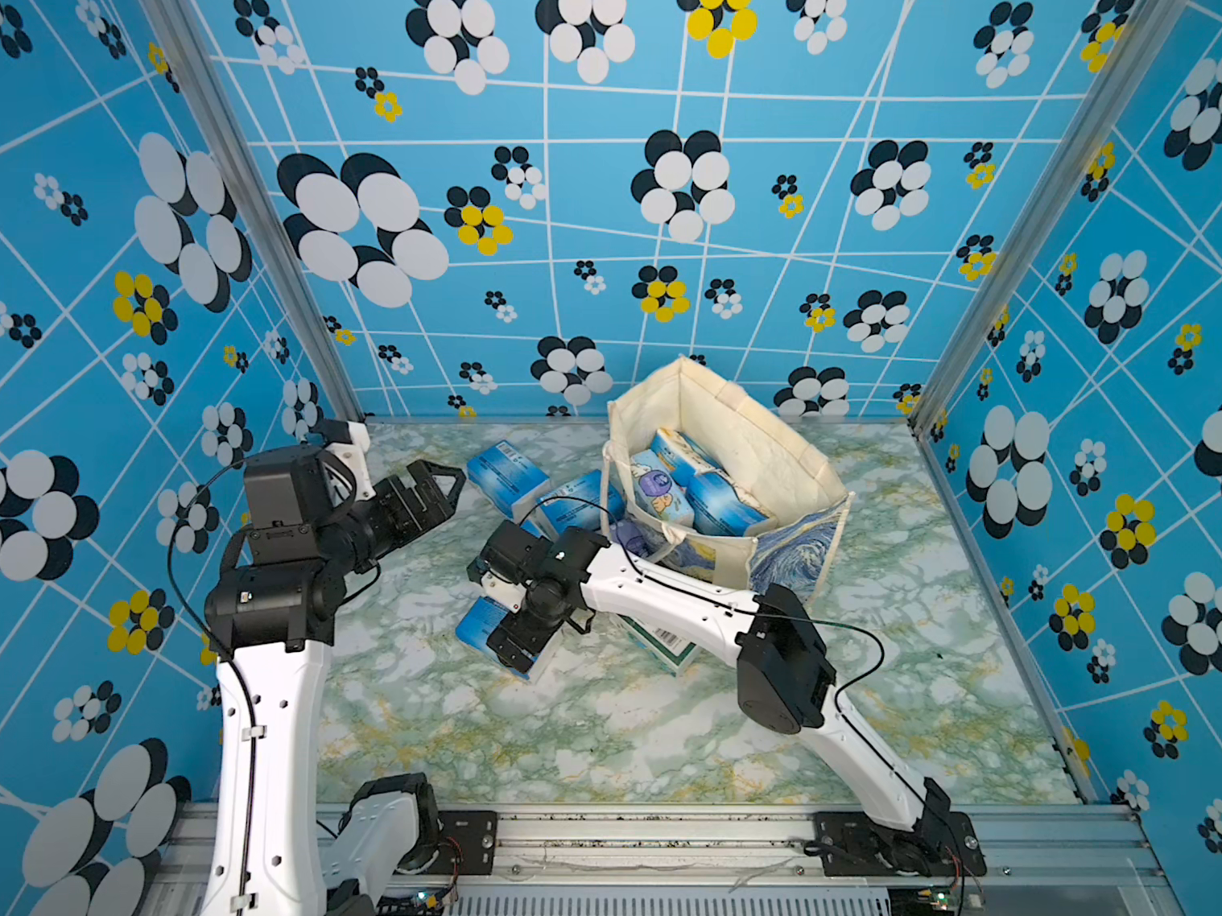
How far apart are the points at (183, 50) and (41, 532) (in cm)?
60.4
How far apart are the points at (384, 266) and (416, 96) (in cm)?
27.4
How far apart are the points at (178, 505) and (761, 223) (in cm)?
94.2
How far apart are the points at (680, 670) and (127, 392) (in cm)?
79.2
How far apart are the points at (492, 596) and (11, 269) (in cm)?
59.2
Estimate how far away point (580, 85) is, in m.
0.813
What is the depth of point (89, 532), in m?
0.639
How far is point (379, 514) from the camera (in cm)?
57.5
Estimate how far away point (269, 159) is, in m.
0.865
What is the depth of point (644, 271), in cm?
101.6
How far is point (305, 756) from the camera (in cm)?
41.7
